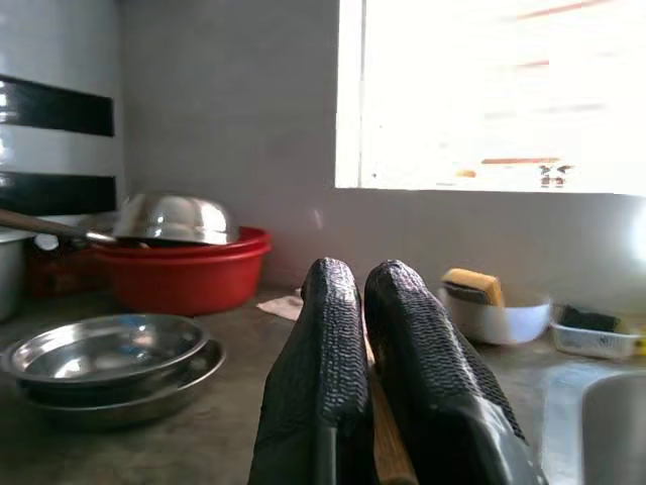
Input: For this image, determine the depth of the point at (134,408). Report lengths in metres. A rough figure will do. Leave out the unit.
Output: 0.32
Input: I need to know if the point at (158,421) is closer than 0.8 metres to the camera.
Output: Yes
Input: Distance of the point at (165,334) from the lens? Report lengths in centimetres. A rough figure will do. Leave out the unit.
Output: 43
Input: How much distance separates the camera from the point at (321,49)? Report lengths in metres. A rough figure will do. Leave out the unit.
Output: 0.76
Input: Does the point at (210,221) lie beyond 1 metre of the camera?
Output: No
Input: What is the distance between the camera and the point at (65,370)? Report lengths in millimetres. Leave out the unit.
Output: 376
